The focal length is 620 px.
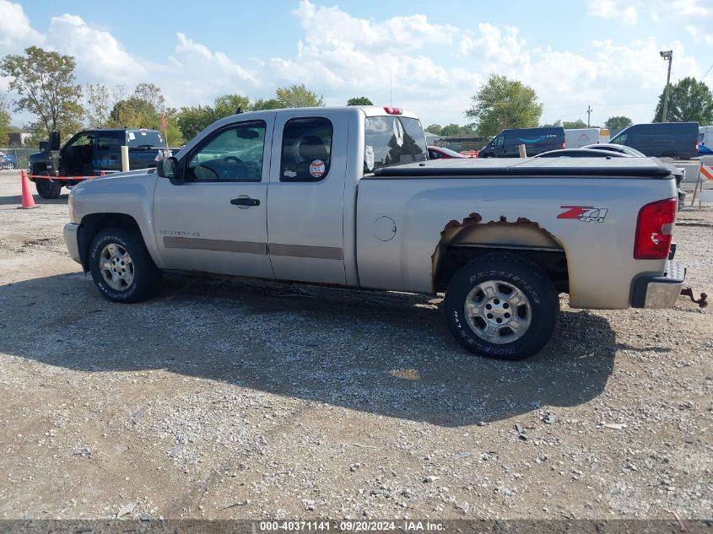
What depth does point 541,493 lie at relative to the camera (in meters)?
3.12

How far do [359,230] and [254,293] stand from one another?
2329 millimetres

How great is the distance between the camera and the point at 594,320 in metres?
5.82

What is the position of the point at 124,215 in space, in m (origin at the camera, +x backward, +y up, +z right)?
(-6.55, 0.55, -2.47)

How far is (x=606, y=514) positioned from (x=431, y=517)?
0.84 metres

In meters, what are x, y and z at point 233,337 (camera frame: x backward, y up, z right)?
(-5.51, -0.63, -1.10)

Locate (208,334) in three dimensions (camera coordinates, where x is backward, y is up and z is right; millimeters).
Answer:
(-5594, -614, -1343)

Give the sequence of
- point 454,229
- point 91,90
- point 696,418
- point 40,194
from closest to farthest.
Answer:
point 696,418 → point 454,229 → point 40,194 → point 91,90

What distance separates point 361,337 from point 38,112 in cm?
4655

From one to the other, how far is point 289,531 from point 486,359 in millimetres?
2459

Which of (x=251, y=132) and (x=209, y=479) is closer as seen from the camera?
(x=209, y=479)

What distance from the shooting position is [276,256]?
5.65m

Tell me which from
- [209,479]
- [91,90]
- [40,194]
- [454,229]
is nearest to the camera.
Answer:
[209,479]

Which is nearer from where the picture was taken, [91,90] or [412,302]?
[412,302]

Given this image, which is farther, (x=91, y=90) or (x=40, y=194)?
(x=91, y=90)

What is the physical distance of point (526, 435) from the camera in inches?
146

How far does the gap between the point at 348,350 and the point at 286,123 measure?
2148 millimetres

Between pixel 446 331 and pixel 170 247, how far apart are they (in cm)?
286

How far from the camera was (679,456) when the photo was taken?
3.42 metres

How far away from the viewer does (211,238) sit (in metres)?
5.93

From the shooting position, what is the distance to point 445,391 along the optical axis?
4.32 meters

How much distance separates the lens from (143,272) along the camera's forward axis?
21.0ft

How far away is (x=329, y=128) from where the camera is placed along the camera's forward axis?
543cm
